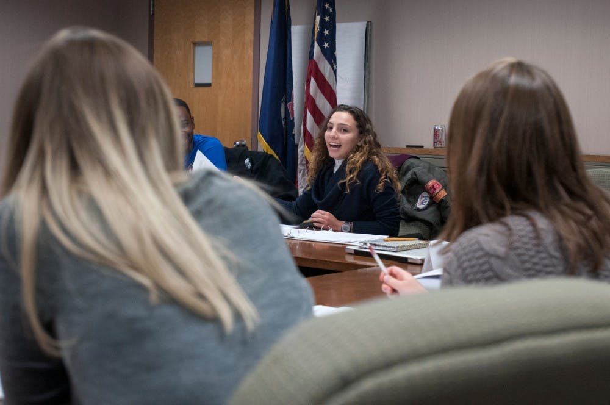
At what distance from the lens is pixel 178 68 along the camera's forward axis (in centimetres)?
625

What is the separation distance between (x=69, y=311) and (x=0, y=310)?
107mm

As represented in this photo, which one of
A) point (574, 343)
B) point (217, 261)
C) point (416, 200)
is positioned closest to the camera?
point (574, 343)

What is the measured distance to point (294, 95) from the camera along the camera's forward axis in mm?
5617

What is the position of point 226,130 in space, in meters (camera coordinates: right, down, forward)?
(-0.71, -0.65, 6.12)

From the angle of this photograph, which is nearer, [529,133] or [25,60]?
[529,133]

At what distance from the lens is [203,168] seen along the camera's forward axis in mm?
914

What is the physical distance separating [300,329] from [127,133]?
588 millimetres

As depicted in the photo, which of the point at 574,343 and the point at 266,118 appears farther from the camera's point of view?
the point at 266,118

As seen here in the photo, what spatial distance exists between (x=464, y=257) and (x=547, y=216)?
0.56 ft

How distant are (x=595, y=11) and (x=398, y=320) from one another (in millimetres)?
4984

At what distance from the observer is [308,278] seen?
79.2 inches

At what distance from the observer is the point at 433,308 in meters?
0.32

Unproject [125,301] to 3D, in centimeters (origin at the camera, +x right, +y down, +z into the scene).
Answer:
(-19, 11, 73)

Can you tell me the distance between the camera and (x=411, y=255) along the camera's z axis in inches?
91.2

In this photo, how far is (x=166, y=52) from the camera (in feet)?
20.6

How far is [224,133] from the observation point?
20.1ft

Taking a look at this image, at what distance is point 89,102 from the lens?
2.75 ft

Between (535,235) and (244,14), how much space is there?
17.1 feet

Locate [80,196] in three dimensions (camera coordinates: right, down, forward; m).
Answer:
(-0.26, -0.01, 0.80)

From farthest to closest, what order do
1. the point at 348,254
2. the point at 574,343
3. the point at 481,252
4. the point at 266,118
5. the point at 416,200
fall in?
1. the point at 266,118
2. the point at 416,200
3. the point at 348,254
4. the point at 481,252
5. the point at 574,343

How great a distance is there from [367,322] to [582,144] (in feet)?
16.1

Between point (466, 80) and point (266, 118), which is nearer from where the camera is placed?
point (466, 80)
